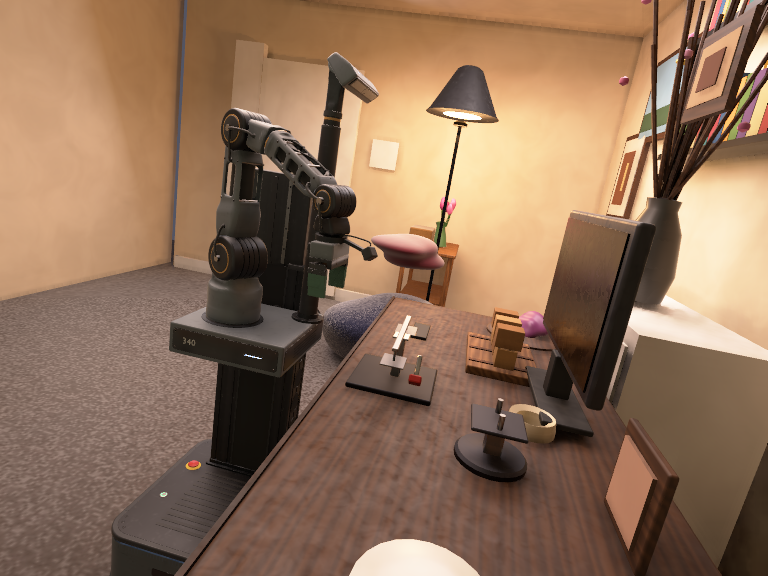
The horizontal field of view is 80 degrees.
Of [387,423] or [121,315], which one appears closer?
[387,423]

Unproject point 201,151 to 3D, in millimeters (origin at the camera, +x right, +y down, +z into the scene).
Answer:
(-1851, -1385, 4658)

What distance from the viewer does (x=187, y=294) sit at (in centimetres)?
407.3

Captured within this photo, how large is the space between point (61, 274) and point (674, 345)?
4209mm

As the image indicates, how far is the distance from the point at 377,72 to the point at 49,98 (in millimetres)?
2582

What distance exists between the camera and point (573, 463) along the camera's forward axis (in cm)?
98.3

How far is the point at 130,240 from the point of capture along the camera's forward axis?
14.470 feet

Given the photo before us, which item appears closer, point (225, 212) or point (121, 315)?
point (225, 212)

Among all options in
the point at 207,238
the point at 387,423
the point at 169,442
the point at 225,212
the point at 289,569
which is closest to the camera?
the point at 289,569

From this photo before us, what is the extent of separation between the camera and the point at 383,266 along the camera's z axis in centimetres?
453.8

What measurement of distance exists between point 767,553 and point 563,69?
3.662 meters

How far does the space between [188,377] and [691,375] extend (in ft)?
7.876

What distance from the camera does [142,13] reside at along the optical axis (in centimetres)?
400.4

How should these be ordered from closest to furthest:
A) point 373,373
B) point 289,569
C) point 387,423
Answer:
point 289,569 < point 387,423 < point 373,373

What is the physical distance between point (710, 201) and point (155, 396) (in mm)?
2897

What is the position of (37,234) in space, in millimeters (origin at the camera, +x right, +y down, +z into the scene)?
(-2597, -401, 3441)

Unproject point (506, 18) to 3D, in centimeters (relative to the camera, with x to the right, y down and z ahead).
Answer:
(101.7, -223.8, 381.2)

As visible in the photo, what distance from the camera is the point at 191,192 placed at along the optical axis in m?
4.769

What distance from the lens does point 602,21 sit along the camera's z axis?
11.672 ft

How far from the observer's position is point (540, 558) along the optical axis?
27.76 inches

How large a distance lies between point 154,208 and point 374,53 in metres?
2.646

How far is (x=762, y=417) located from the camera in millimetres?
1323

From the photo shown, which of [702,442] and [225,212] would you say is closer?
[225,212]
